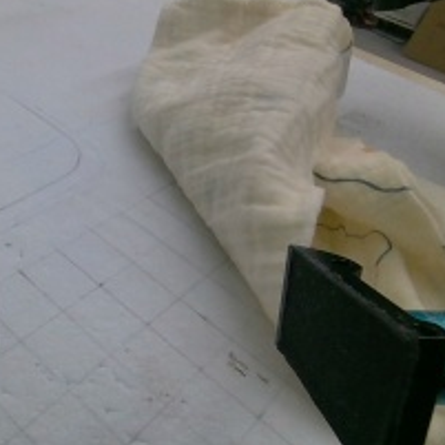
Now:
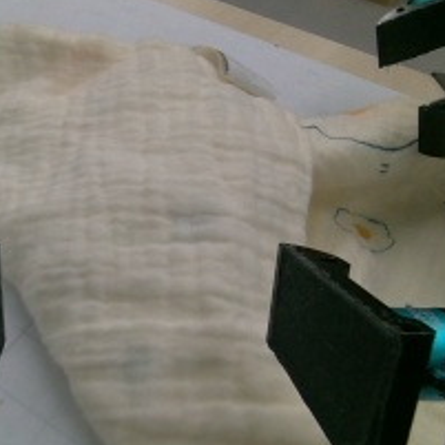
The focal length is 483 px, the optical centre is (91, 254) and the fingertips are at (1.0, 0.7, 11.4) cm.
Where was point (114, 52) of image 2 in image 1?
[276, 7]
